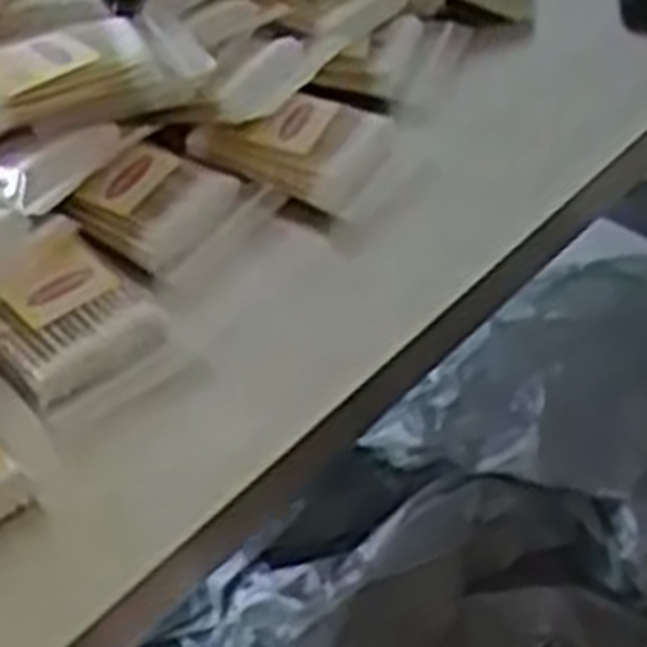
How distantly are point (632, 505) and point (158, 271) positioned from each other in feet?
1.472

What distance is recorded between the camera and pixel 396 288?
0.553 meters

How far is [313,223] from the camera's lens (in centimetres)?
58.5

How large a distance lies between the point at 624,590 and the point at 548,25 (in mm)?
407

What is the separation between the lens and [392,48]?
649 millimetres

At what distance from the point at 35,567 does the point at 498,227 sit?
0.224m

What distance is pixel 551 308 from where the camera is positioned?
964mm

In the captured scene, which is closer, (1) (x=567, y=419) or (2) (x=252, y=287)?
(2) (x=252, y=287)

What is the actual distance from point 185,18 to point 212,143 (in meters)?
0.063

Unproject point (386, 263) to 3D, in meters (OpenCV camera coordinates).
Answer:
(0.025, -0.023, 0.567)

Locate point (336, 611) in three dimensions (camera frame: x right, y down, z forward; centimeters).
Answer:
(0.8, 18.1, 91.2)

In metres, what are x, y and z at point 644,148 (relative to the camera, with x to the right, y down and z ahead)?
(0.138, -0.075, 0.627)

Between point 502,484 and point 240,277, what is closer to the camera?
point 240,277

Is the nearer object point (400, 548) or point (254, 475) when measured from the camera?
point (254, 475)

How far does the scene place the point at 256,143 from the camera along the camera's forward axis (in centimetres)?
59.5

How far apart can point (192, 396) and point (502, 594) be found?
50.1cm

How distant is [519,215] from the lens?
22.69 inches

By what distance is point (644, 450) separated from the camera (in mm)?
956

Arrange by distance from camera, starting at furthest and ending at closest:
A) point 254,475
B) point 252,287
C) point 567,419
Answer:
point 567,419, point 252,287, point 254,475

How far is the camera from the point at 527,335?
90.1 centimetres

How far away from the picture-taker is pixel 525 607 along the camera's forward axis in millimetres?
966

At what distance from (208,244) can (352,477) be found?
0.413 metres

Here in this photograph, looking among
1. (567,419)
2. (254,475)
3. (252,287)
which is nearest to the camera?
(254,475)
